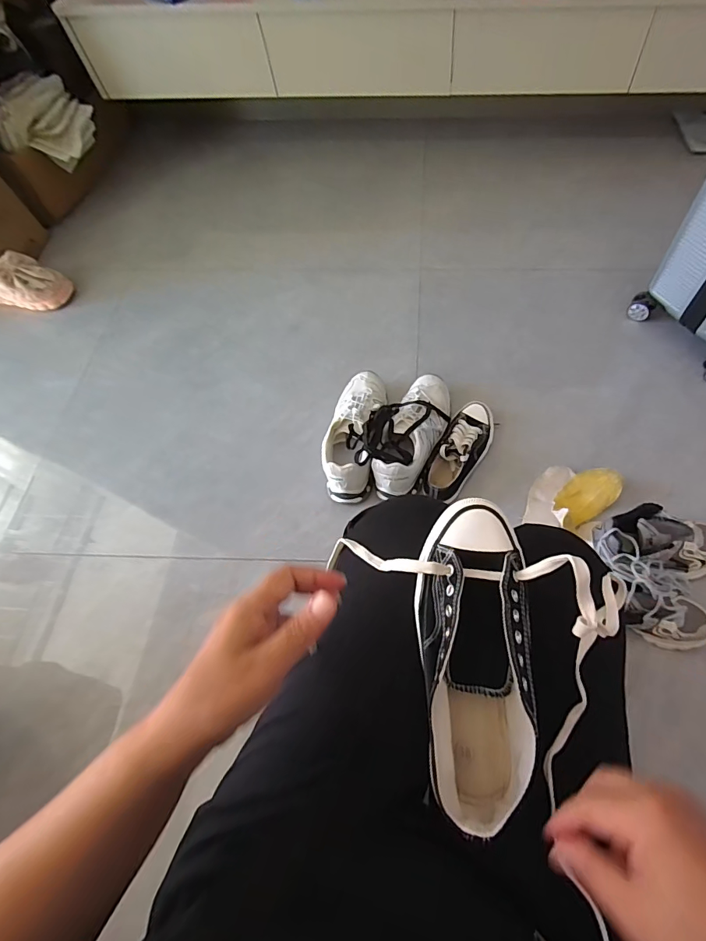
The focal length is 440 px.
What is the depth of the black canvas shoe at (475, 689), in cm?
34.4
